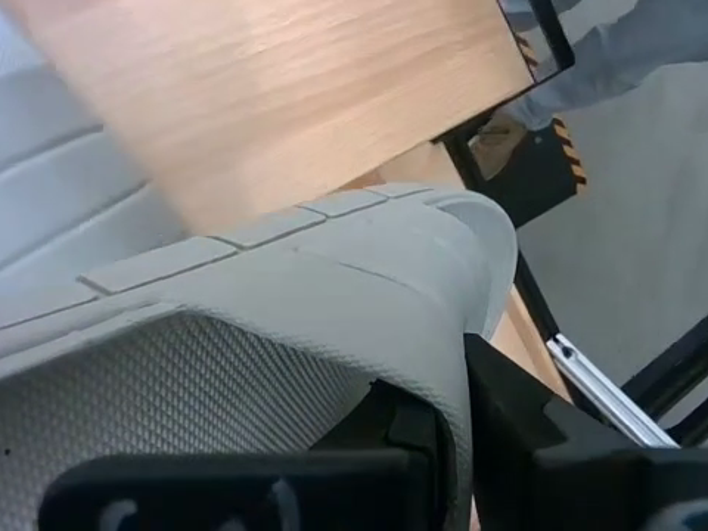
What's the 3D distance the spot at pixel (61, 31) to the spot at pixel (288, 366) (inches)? 8 in
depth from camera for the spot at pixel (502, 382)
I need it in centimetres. Its depth is about 8 cm.
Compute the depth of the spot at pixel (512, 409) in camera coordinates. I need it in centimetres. It's roughly 7 cm from the lens.
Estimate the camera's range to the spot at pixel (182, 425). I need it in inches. I'd say 4 in.
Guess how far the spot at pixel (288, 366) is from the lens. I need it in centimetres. That's 11 cm.
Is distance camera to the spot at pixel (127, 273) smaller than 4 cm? no
